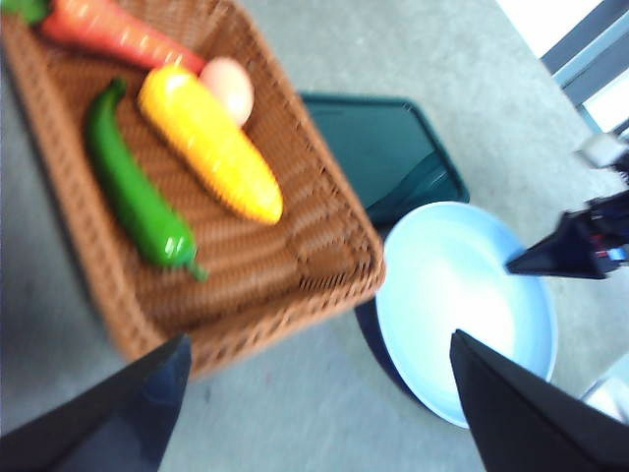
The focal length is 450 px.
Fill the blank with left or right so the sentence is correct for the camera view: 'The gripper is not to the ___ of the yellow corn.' left
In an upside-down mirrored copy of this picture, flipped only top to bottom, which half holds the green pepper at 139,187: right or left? left
